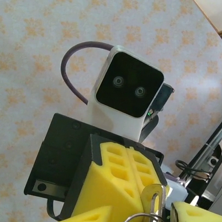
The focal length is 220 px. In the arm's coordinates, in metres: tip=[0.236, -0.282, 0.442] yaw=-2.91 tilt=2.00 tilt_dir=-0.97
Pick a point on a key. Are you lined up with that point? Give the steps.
Key: at (150, 212)
Spot straight below the gripper: (142, 217)
Offset right in the image ≈ 0.002 m
Offset up in the image ≈ 0.004 m
Image right, in the arm's axes = (cos(yaw), sin(yaw)) = (cos(-2.91), sin(-2.91)) = (-0.973, -0.230)
Image up, in the arm's axes = (-sin(yaw), cos(yaw)) = (0.230, -0.973)
Move = offset right × image right + offset up × image up = 0.002 × (-0.973, -0.230) + 0.004 × (0.230, -0.973) = (-0.001, -0.004) m
New position = tip + move = (0.236, -0.282) + (-0.001, -0.004) = (0.235, -0.286) m
Distance to move = √((-0.001)² + (-0.004)²) = 0.004 m
Lined up (within 0.02 m)? 0.004 < 0.02, so yes
